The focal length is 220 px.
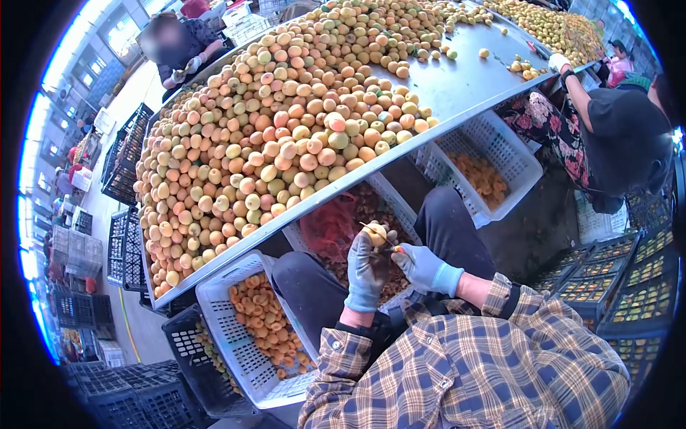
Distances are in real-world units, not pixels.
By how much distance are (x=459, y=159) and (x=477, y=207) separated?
0.33 m

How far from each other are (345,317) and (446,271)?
19.9cm

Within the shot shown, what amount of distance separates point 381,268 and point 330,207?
0.43 metres

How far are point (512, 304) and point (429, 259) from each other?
0.18 m

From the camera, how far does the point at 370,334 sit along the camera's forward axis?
1.186 feet

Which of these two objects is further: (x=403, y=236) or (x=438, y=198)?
(x=403, y=236)

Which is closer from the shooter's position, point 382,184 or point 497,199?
point 382,184

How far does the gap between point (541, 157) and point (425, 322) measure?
3.784 ft

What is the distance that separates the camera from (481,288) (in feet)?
1.03

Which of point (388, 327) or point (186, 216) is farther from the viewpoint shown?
point (186, 216)

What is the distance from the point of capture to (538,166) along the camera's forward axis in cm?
61.8

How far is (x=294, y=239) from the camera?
0.68 metres

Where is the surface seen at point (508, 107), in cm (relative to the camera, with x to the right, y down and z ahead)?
(61.7, -40.3, 65.7)

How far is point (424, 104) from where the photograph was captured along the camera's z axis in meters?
0.61

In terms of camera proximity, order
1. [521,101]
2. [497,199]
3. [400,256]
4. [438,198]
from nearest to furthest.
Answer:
[400,256], [438,198], [521,101], [497,199]

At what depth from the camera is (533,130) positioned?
0.60 meters

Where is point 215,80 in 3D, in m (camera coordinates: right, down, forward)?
(-0.449, -0.407, 0.510)

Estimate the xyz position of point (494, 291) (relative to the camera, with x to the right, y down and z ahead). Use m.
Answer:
(0.237, 0.143, 0.301)

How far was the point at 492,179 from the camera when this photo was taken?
0.84 metres

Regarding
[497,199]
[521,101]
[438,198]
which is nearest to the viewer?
[438,198]

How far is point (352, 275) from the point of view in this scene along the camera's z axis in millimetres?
381

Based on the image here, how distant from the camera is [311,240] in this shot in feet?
2.38

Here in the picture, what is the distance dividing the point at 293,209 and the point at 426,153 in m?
0.58
